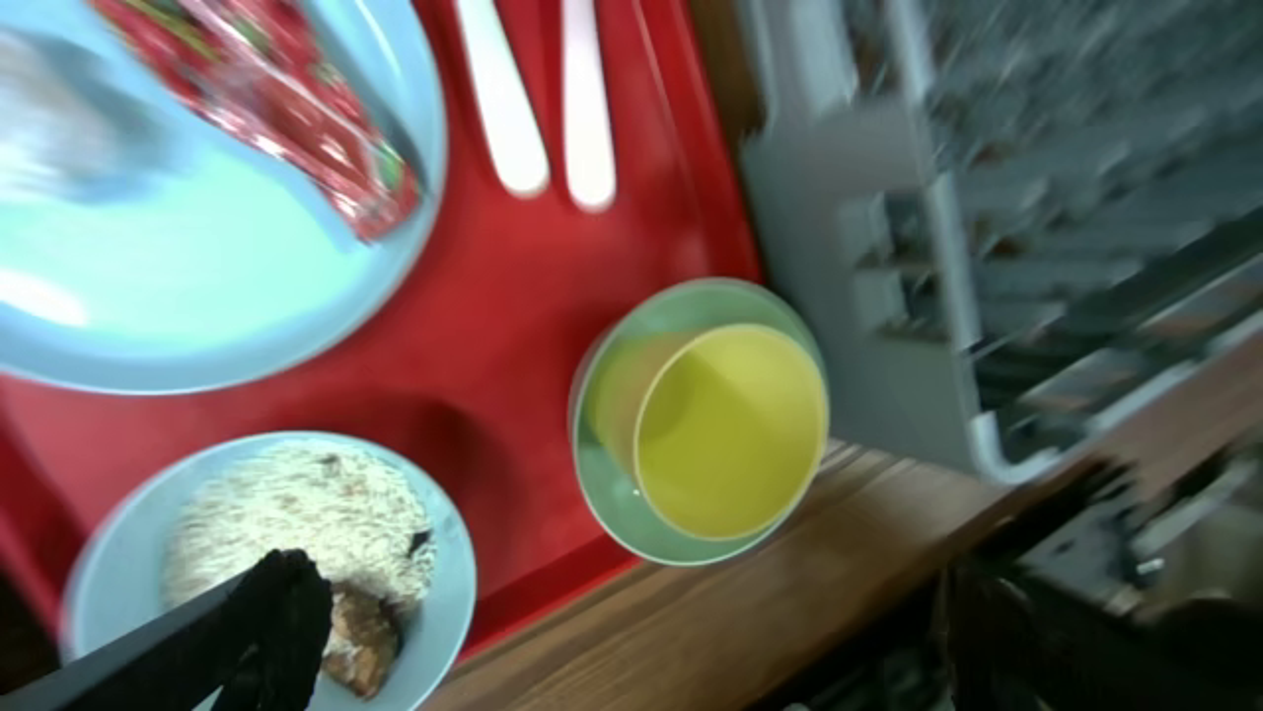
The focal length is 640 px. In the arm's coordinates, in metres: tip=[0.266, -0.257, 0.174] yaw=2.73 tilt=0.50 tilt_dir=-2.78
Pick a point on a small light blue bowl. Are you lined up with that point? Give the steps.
Small light blue bowl: pixel (115, 603)
Where the gripper would land: (468, 389)
Offset right in the picture: about -0.118 m
Offset up in the picture: about -0.061 m
Picture right, in the arm's axes = (cos(yaw), sin(yaw)) = (cos(2.73), sin(2.73)) = (-0.916, 0.400)
Picture up, in the arm's axes = (-sin(yaw), cos(yaw)) = (-0.400, -0.916)
Move = offset right * picture right + offset up * picture up = -0.118 * (-0.916, 0.400) + (-0.061) * (-0.400, -0.916) = (0.132, 0.009) m
Goal = tip + move = (0.266, -0.257) + (0.132, 0.009) = (0.398, -0.248) m
Length of the move = sqrt(0.132^2 + 0.009^2) = 0.132 m
Lined up (within 0.02 m)? 0.132 >= 0.02, so no
